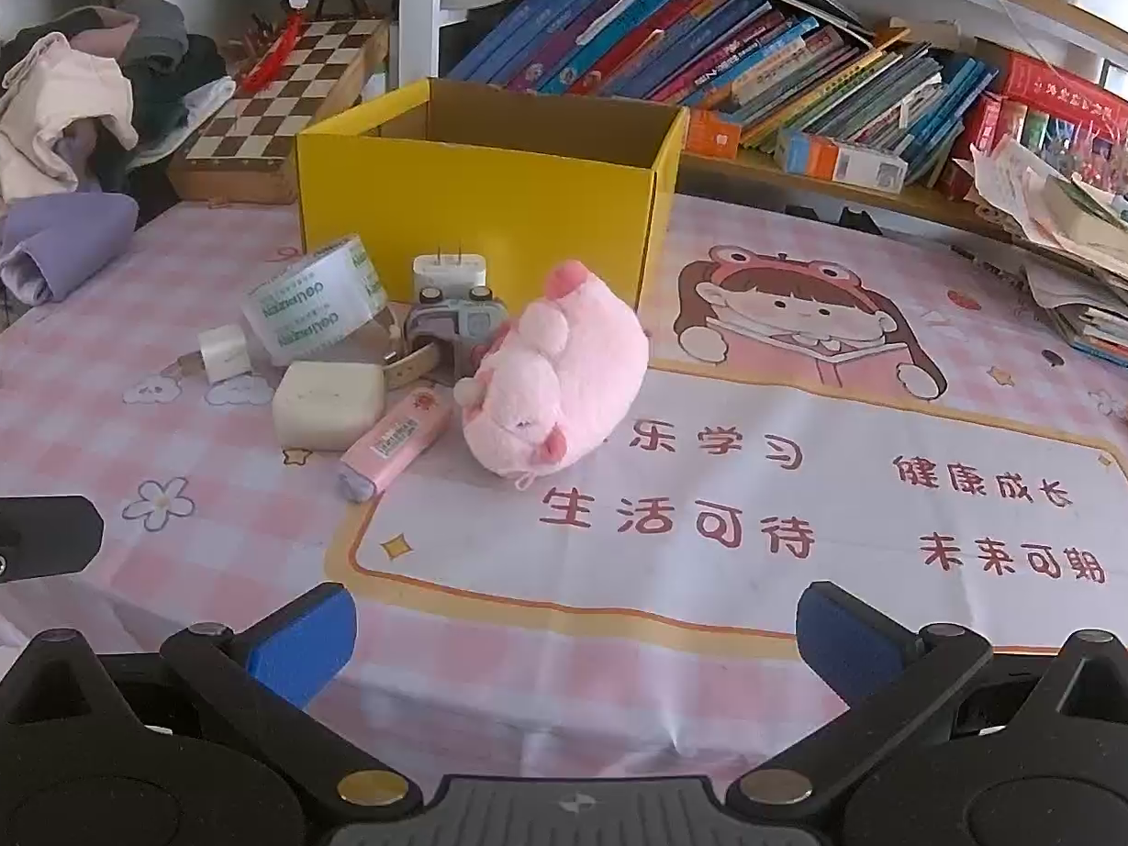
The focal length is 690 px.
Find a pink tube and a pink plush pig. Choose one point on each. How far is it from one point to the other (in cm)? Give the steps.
Pink tube: pixel (397, 446), depth ≈ 32.8 cm
Pink plush pig: pixel (558, 383), depth ≈ 31.3 cm
Gap in the image plane ≈ 8.4 cm
Depth gap = 32.8 - 31.3 = 1.5 cm
Distance = √(gap in the image plane² + depth gap²) = √(8.4² + 1.5²) = 8.5 cm
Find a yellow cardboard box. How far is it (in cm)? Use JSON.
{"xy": [494, 201], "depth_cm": 39.5}
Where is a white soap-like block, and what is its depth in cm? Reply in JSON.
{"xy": [326, 404], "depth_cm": 33.3}
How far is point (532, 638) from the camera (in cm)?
27.0
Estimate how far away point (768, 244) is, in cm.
62.0
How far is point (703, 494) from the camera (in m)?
0.344
